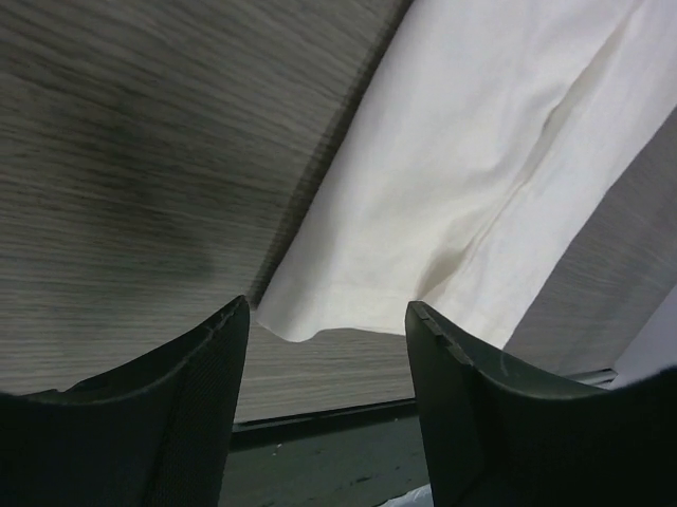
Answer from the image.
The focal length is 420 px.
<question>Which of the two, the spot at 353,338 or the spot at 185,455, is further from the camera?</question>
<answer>The spot at 353,338</answer>
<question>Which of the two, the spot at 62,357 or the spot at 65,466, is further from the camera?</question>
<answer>The spot at 62,357</answer>
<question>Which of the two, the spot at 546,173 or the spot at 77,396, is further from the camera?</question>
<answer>The spot at 546,173</answer>
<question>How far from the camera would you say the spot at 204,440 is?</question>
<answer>Around 3.7 inches</answer>
